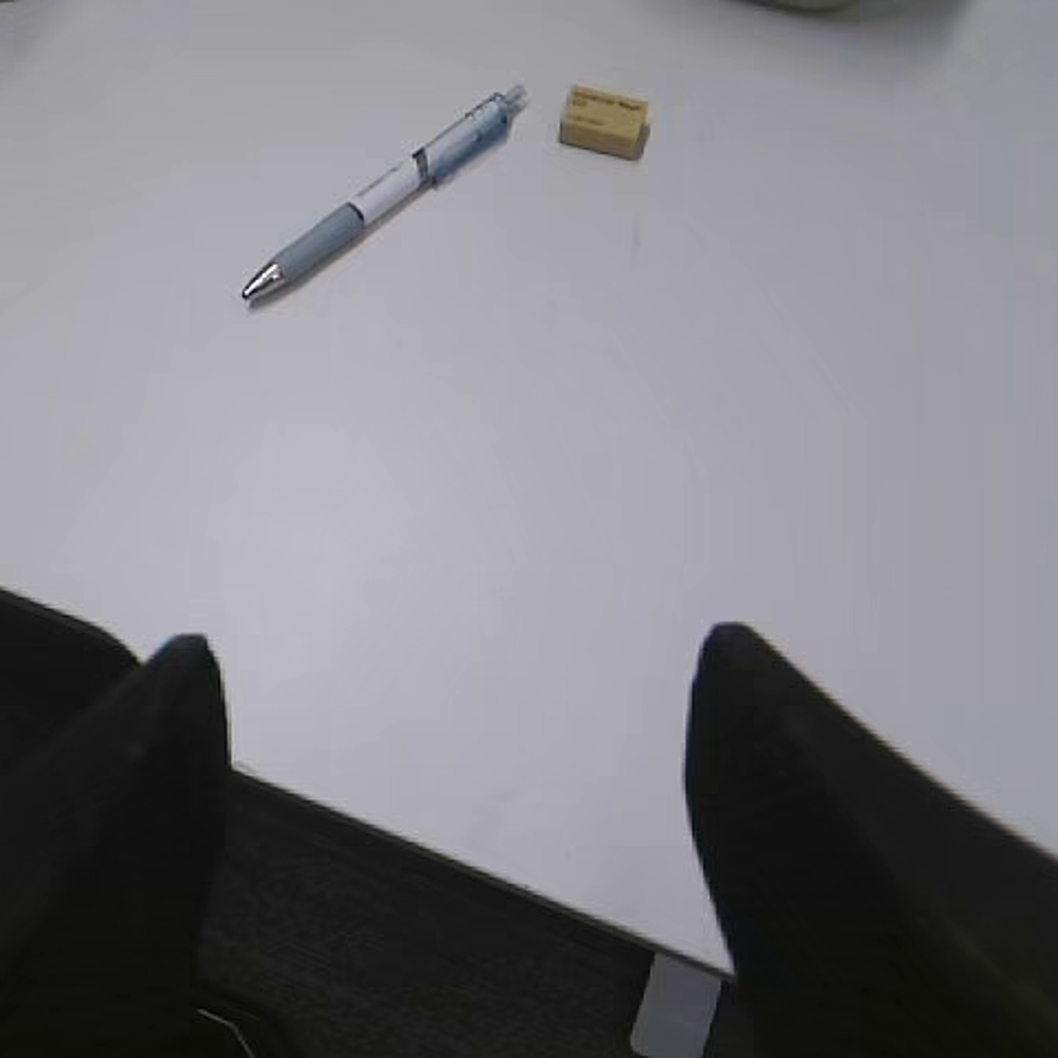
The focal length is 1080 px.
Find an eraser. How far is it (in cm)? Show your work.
Location: (607, 122)
Opposite edges: (565, 113), (649, 133)
Size in pixels = √((649 - 565)² + (133 - 113)²) = 86 px
Actual size ≈ 3.4 cm
Depth = focal length · actual size / size in pixels = 1080 · 3.4 / 86 = 42.7 cm
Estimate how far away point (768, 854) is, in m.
0.097
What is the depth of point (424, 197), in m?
0.418
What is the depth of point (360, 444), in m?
0.368
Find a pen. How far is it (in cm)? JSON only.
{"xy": [483, 126], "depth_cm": 42.6}
